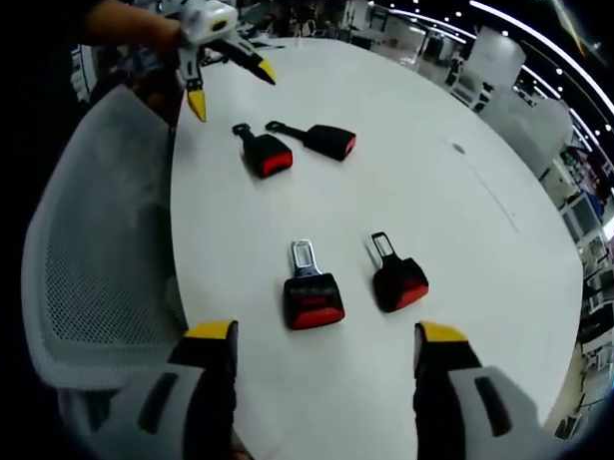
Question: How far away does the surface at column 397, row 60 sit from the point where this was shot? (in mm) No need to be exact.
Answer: 2966

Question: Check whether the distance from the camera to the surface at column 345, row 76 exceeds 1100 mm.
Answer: No

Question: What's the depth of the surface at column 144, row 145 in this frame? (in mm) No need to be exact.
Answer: 258

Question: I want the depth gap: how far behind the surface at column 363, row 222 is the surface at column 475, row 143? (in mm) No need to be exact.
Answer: 213

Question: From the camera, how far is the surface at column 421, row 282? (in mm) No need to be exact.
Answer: 184

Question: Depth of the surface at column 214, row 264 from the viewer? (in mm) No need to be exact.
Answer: 205

